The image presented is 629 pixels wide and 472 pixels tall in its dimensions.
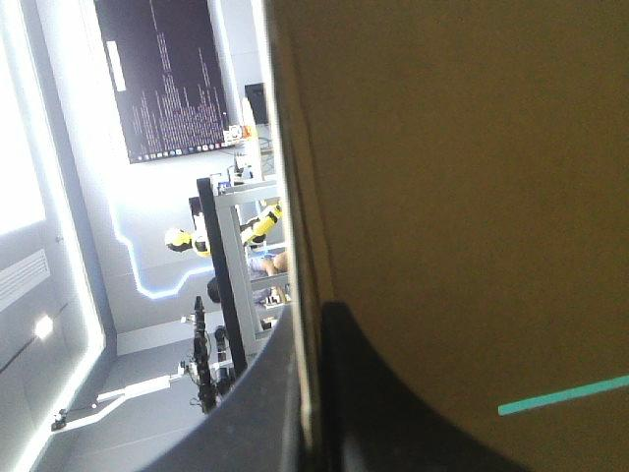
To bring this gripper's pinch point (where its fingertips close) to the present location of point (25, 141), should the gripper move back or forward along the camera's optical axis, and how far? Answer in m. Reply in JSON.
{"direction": "forward", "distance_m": 2.739}

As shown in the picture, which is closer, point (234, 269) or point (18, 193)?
point (234, 269)

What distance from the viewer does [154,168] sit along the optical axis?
10.878ft

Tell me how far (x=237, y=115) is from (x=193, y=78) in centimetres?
36.8

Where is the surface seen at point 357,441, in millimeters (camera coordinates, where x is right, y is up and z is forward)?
(6, -30, 64)

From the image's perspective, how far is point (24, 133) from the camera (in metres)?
2.860

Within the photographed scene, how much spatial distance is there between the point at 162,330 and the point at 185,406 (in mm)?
667

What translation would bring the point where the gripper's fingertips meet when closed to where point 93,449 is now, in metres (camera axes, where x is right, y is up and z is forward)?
(-1.220, -1.320, 2.650)

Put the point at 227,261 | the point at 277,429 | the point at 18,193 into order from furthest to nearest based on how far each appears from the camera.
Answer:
the point at 18,193 > the point at 227,261 > the point at 277,429

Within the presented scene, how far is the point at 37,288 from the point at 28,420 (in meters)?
0.690

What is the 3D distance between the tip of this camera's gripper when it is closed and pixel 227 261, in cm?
132.0

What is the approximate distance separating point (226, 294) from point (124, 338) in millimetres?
2433

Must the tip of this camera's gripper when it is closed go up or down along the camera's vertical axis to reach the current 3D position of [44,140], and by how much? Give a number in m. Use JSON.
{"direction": "up", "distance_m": 0.451}

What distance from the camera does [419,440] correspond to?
0.064 m

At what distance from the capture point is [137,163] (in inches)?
129.85

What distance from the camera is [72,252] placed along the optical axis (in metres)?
3.126

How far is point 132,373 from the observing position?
328.1cm

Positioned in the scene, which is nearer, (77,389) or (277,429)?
(277,429)

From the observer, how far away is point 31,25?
2.967 meters

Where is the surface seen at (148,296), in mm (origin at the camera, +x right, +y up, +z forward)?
(-1154, -617, 3496)

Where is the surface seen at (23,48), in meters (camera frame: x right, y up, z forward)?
(-1.660, 0.938, 2.841)

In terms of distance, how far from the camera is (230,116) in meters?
3.291

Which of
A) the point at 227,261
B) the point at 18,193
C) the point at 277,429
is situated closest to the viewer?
the point at 277,429

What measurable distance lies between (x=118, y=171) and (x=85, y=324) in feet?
3.357

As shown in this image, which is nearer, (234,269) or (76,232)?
(234,269)

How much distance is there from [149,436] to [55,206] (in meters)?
1.490

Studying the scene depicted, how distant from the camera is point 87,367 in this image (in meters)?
3.104
